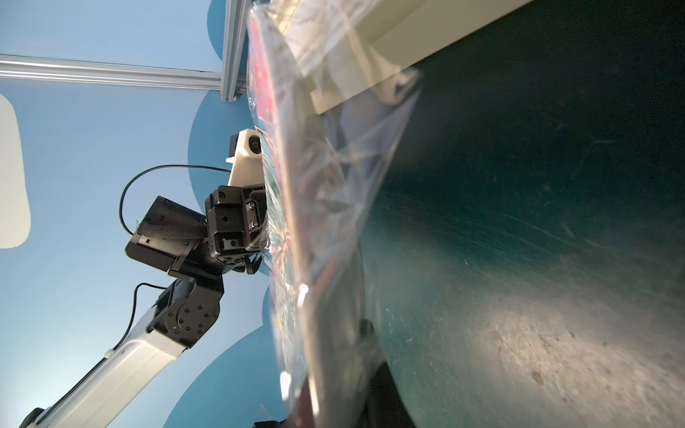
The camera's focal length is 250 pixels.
Depth check: which is nearer the camera, the surface at (441, 310) or the surface at (205, 318)?
Answer:
The surface at (441, 310)
Is the surface at (533, 173) or the surface at (181, 393) the nearer one?
Answer:
The surface at (533, 173)
Estimate the distance from the camera to the surface at (113, 162). Roughly is fine.
Answer:
60 centimetres
